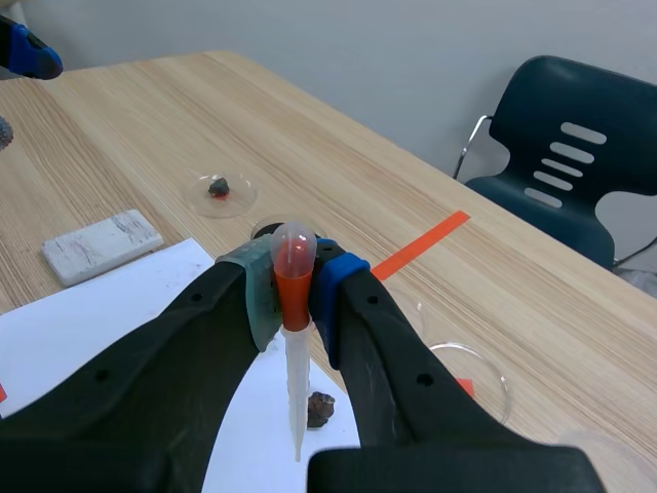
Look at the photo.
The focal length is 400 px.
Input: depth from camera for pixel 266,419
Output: 32.0 centimetres
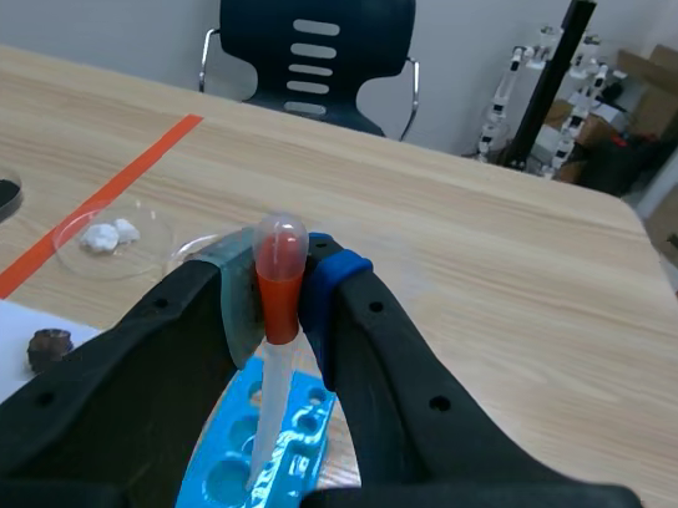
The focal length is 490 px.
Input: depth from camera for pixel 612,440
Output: 33.8 centimetres
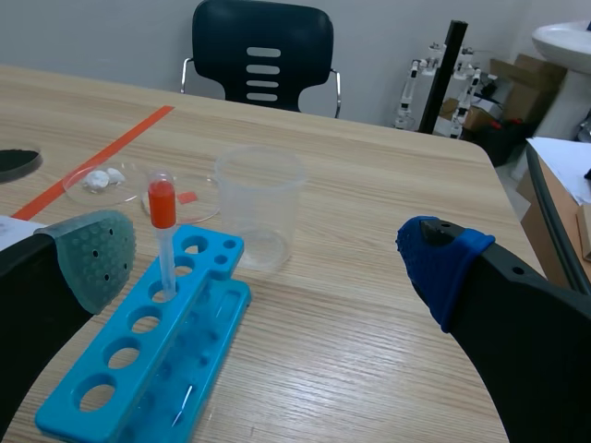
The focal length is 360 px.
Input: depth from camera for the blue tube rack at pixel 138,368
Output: 17.9 centimetres
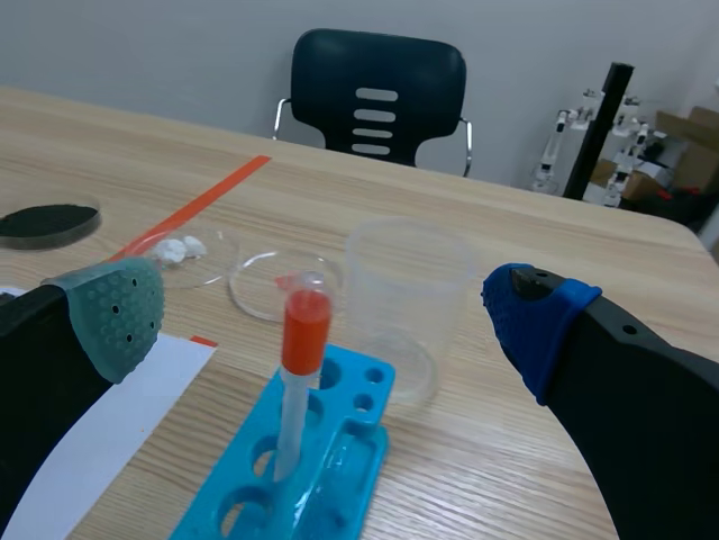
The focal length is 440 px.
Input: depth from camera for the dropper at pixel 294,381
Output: 11.9 centimetres
